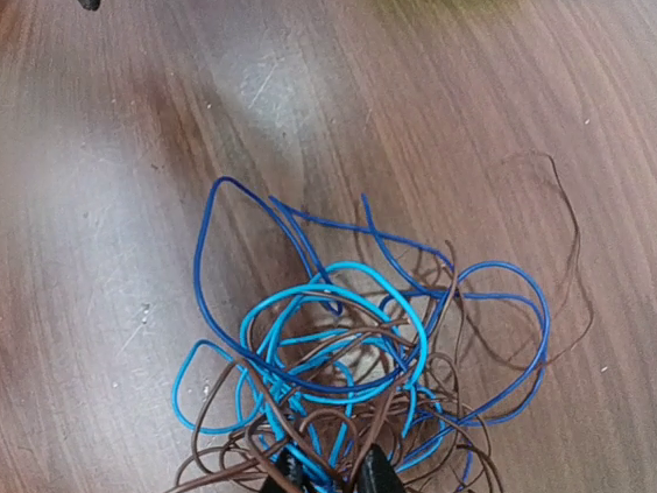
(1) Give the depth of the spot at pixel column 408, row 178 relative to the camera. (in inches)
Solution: The camera is 7.6 in from the spot at pixel column 408, row 178.
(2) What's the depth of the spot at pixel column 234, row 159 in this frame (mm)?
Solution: 193 mm or so.
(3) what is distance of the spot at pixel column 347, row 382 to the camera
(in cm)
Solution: Around 17.1 cm.
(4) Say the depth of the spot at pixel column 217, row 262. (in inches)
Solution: About 7.2 in.
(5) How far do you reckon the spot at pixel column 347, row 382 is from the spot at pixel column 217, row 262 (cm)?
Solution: approx 8.3 cm
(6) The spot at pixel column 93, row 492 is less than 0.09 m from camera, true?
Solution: no
